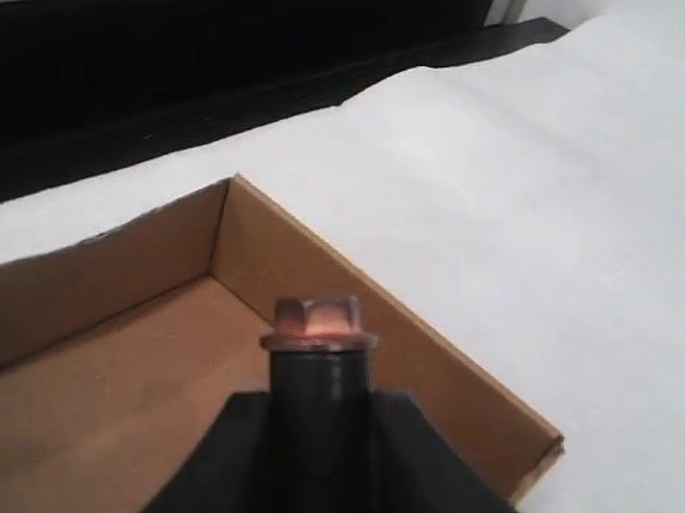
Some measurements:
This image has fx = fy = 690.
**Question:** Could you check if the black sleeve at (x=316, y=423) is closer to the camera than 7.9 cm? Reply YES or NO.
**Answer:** NO

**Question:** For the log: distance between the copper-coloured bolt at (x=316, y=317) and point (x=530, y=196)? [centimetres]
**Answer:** 31.3 cm

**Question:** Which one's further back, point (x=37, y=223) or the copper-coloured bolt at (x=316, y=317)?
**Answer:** point (x=37, y=223)

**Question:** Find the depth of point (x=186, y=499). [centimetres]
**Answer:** 8.2 cm

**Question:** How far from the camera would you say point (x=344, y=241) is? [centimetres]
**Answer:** 32.9 cm

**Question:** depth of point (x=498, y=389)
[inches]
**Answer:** 8.2 in

